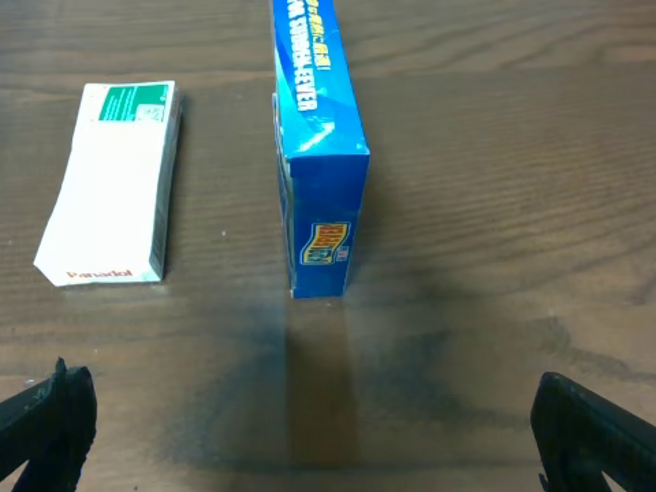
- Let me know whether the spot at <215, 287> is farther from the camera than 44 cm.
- No
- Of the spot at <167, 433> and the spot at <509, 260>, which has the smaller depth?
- The spot at <167, 433>
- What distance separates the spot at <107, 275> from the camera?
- 20.0 cm
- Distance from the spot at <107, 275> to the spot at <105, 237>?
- 1.8 cm
